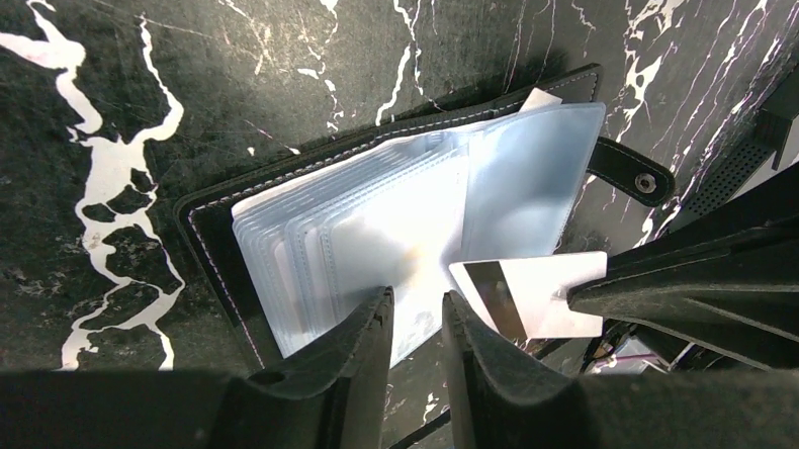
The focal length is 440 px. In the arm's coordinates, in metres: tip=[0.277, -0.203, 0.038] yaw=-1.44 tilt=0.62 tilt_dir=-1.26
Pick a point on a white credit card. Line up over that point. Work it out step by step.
White credit card: pixel (513, 289)
Going straight down, the gripper lands at: (402, 283)
Offset right in the image ≈ 0.040 m
Offset up in the image ≈ -0.014 m
Image right, in the arm's axes = (cos(yaw), sin(yaw)) = (cos(-1.44), sin(-1.44)) = (0.130, -0.991)
Image up, in the arm's axes = (-sin(yaw), cos(yaw)) = (0.991, 0.130)
Move = offset right * image right + offset up * image up = 0.040 * (0.130, -0.991) + (-0.014) * (0.991, 0.130) = (-0.009, -0.041) m
Target = tip + move = (0.277, -0.203) + (-0.009, -0.041) = (0.268, -0.244) m
Distance to move = sqrt((-0.009)^2 + (-0.041)^2) = 0.042 m
Lined up before moving (within 0.02 m)? 0.042 >= 0.02, so no
